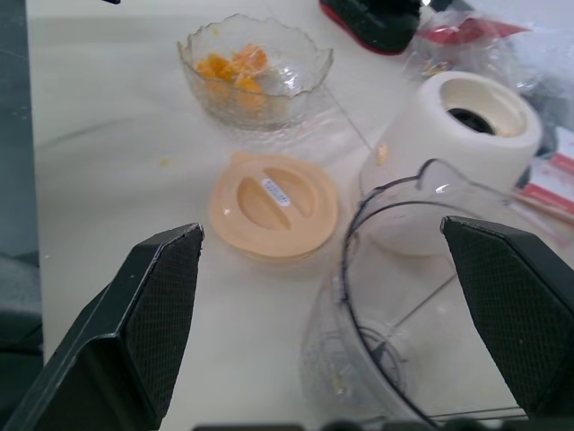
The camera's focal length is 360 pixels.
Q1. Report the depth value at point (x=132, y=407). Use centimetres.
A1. 6.3 cm

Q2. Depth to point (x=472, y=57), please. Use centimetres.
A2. 56.7 cm

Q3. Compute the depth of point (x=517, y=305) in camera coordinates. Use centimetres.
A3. 7.0 cm

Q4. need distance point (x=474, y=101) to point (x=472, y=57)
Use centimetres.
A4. 32.1 cm

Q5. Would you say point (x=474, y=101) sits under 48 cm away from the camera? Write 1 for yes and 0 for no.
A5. 1

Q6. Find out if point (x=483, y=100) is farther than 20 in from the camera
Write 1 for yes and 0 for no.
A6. 0

